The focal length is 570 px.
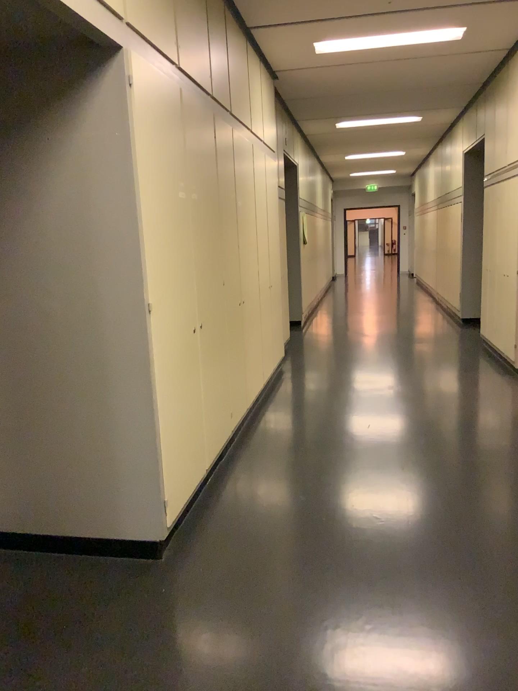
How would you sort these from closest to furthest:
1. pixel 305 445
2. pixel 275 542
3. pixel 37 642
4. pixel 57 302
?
pixel 37 642 < pixel 57 302 < pixel 275 542 < pixel 305 445

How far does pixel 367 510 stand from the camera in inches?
116

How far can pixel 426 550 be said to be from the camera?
2.54 metres

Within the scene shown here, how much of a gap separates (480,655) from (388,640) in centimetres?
30

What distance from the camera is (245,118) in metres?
4.50

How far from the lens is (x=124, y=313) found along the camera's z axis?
2393 millimetres

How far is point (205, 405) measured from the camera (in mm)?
3207

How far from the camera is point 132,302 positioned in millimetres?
2379

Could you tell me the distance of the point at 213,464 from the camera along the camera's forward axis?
3545 mm

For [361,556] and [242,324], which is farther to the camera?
[242,324]

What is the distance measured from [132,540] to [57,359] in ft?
2.86

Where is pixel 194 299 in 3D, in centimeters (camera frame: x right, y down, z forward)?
(-33, -20, 302)

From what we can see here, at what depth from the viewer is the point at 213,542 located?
2701 millimetres

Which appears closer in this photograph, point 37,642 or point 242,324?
point 37,642

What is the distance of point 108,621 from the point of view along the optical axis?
2.16 m

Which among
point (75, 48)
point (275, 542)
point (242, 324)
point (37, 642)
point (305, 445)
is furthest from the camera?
point (242, 324)

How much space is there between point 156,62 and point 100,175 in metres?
0.58

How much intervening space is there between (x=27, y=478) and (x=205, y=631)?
43.1 inches

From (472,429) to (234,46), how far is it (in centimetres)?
319

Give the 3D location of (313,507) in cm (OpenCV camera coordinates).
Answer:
(29, 88, 300)

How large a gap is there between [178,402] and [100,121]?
128cm

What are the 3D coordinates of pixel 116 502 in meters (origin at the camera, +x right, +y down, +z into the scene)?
(-0.63, 0.73, 2.55)

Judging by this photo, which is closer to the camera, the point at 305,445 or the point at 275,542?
the point at 275,542
